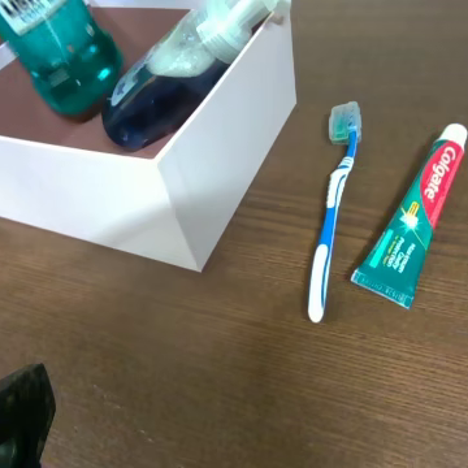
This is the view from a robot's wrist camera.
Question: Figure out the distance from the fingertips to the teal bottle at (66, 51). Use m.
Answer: 0.321 m from the fingertips.

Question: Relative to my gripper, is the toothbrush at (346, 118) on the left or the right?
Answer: Easy: right.

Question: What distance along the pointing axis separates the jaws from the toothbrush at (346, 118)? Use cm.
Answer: 26.2 cm.

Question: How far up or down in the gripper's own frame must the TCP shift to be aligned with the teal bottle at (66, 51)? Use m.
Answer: It's 0.064 m up in the gripper's frame.

